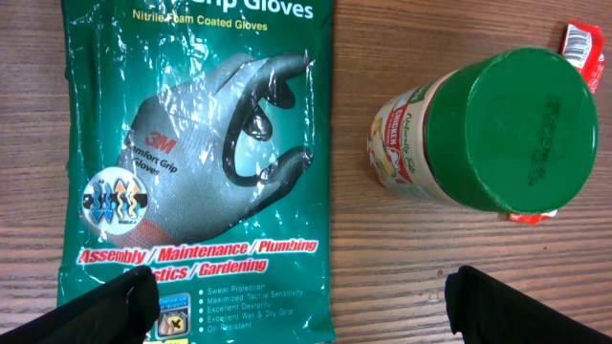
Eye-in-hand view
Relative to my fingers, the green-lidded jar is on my right.
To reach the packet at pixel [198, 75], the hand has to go left.
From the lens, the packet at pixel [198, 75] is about 6 inches away.
